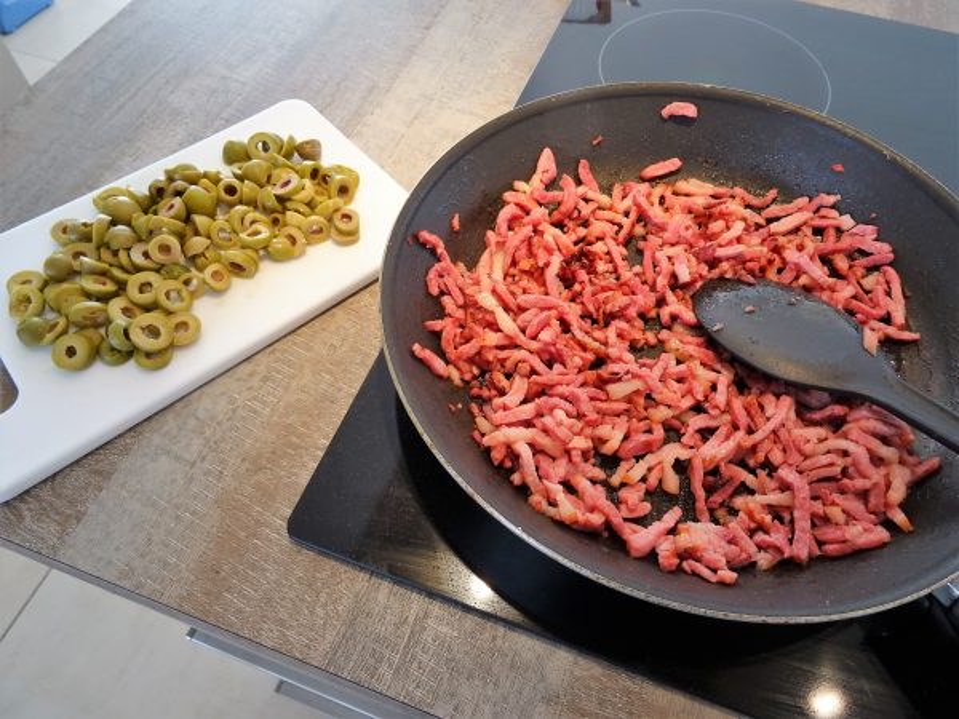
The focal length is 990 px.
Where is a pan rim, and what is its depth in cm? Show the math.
Pixel: (643, 91)
Endpoints: (580, 91), (729, 619)
Size in the image = √((729 − 580)² + (619 − 91)²) = 549 px
Real size ≈ 23.0 cm
Distance from the camera = focal length × real size ÷ size in the image = 990 × 23.0 ÷ 549 = 41.5 cm
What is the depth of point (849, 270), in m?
0.425
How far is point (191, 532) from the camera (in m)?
0.372
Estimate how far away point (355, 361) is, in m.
0.418
